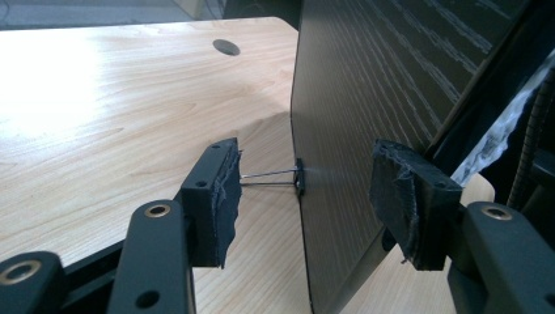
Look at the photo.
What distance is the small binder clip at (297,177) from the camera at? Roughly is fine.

13 inches

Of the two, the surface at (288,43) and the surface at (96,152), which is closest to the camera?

the surface at (96,152)

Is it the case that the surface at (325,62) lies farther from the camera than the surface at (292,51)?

no

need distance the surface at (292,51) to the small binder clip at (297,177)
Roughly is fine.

14 inches

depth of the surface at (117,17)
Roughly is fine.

61 inches

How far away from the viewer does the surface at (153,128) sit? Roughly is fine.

12 inches

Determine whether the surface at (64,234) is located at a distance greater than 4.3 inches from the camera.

yes

